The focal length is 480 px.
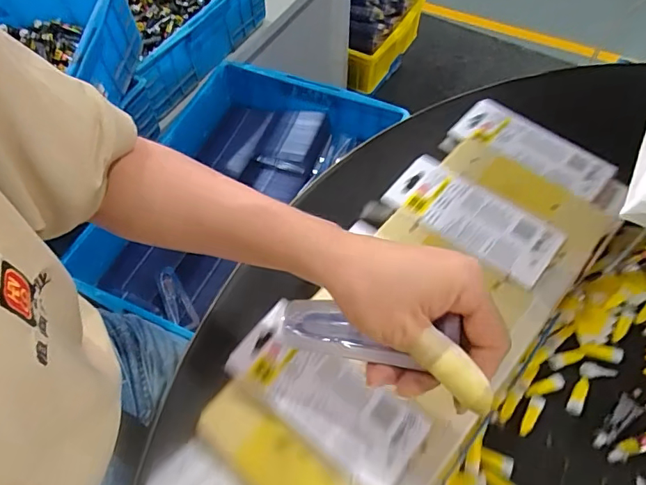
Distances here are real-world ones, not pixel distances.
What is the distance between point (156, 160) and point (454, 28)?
6.445 feet

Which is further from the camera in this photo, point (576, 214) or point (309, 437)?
point (576, 214)

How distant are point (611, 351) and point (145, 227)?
16.30 inches

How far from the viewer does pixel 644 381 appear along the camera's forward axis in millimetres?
436

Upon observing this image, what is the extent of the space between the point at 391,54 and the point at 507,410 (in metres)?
1.333

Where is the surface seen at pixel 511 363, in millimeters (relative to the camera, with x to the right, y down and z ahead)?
(156, 101, 410)

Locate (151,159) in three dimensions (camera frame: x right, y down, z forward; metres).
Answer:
(-0.119, -0.058, 0.327)

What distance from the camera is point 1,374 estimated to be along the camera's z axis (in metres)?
0.207

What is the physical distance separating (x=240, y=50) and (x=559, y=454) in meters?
0.899

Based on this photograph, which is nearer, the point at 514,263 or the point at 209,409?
the point at 209,409

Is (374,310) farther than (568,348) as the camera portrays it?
No

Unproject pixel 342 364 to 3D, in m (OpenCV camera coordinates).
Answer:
(0.015, 0.101, 0.399)

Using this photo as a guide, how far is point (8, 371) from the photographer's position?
21.1 cm

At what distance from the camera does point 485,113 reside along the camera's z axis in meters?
0.571

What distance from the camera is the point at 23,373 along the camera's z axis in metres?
0.219

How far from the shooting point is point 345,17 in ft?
4.205

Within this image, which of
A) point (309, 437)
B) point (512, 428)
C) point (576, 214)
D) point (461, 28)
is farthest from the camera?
point (461, 28)

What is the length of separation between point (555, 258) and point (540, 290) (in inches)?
1.52

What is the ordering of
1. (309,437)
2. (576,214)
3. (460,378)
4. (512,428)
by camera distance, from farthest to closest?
(576,214)
(512,428)
(309,437)
(460,378)

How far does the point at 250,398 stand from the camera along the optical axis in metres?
0.381

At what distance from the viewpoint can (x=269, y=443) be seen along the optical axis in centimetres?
36.7

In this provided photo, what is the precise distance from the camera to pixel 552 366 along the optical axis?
43.7 cm

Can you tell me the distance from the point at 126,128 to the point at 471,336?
0.260 m
